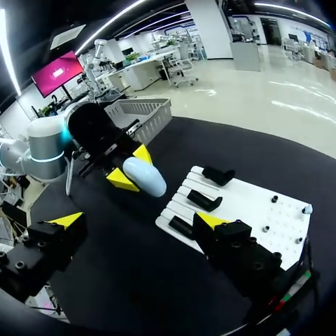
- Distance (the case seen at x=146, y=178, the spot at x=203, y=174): 17 centimetres
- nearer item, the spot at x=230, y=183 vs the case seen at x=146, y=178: the case seen at x=146, y=178
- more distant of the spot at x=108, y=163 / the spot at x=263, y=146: the spot at x=263, y=146
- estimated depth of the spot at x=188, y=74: 332 centimetres
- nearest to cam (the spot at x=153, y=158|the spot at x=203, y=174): the spot at x=203, y=174
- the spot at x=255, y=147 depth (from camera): 32 centimetres
